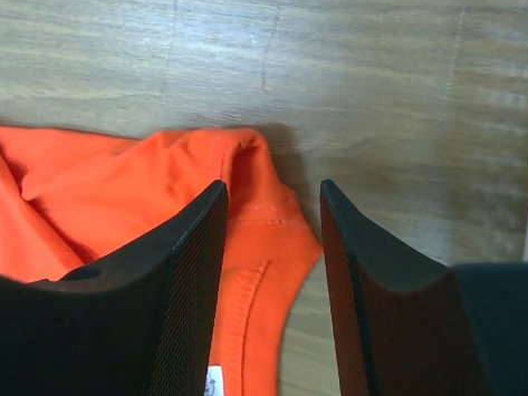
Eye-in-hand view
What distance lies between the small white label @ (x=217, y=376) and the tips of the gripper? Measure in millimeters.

120 mm

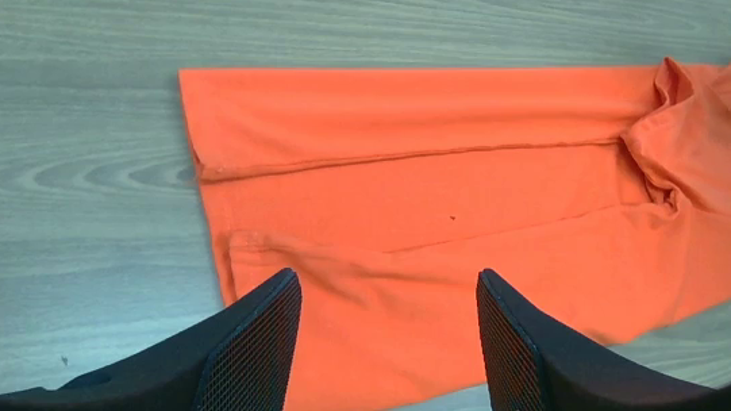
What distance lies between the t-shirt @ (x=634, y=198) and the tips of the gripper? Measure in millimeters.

373 mm

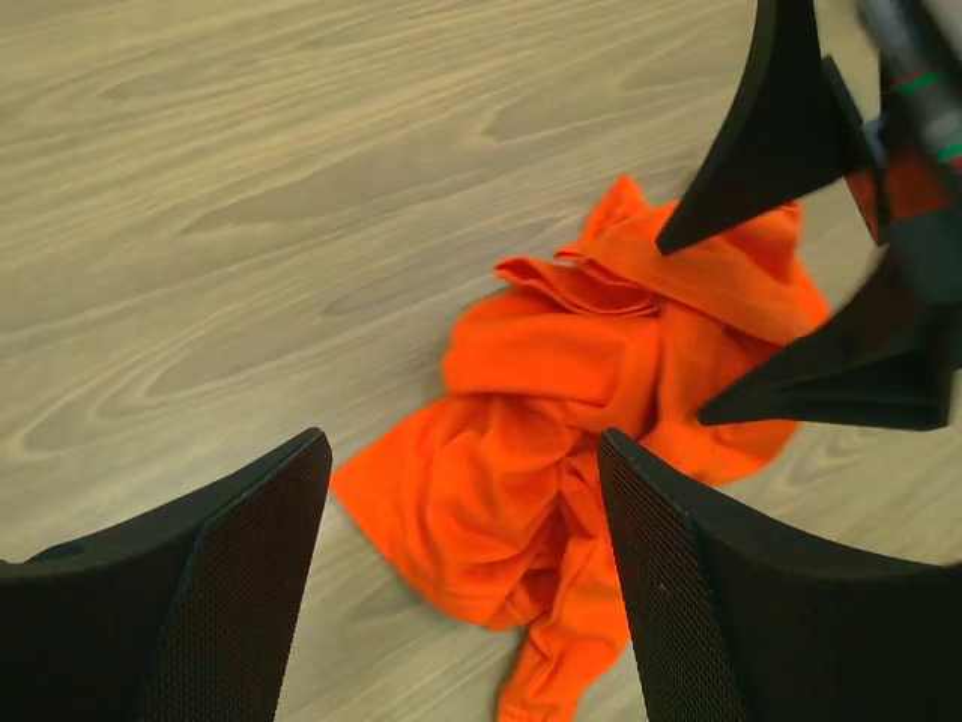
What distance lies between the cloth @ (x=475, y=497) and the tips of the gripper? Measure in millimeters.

131 mm

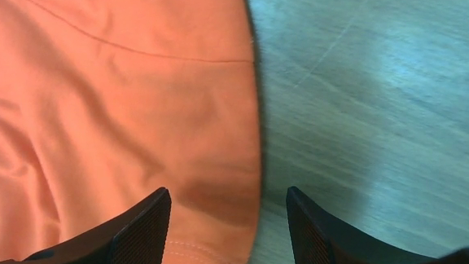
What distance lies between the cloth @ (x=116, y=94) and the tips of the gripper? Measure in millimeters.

75 mm

